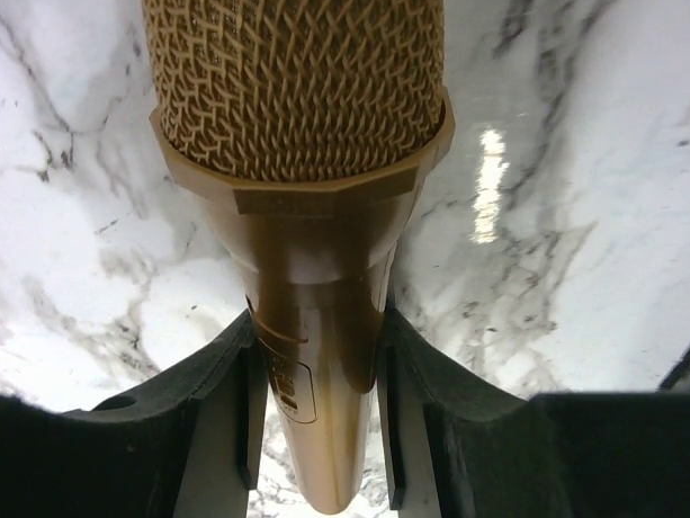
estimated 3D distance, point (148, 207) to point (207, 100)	7.0 centimeters
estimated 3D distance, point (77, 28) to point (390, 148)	7.6 centimeters
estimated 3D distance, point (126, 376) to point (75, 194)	9.5 centimeters
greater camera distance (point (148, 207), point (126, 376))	point (126, 376)
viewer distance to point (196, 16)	6.1 centimeters
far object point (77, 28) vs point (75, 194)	point (75, 194)
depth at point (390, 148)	7.3 centimeters
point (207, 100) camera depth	6.6 centimeters
